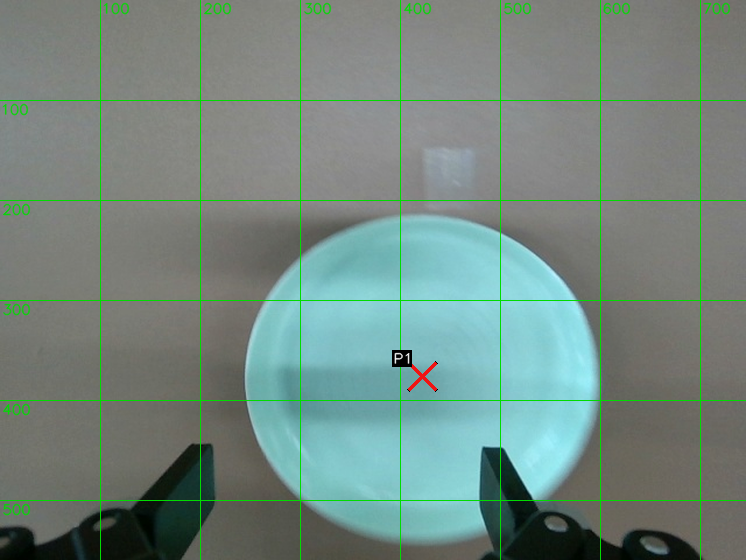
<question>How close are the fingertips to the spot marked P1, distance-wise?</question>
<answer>10.2 cm</answer>
